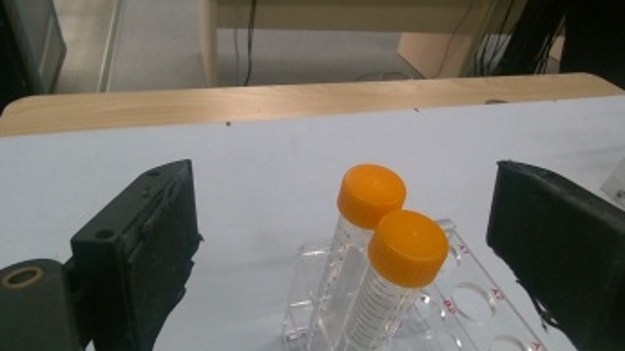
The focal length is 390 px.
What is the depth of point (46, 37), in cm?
142.9
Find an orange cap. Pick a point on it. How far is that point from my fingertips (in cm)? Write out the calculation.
Where the fingertips would meet: at (336, 184), depth ≈ 11.2 cm
Orange cap: at (408, 245), depth ≈ 10.7 cm
Forward = object depth − fingertip depth = 10.7 − 11.2 = -0.5 cm
Right of the fingertips ≈ 1.9 cm
Down from the fingertips ≈ 1.7 cm
Distance = √(forward² + right² + down²) = √((-0.5)² + 1.9² + 1.7²) = 2.6 cm
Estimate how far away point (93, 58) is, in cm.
185.1
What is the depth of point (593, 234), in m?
0.07
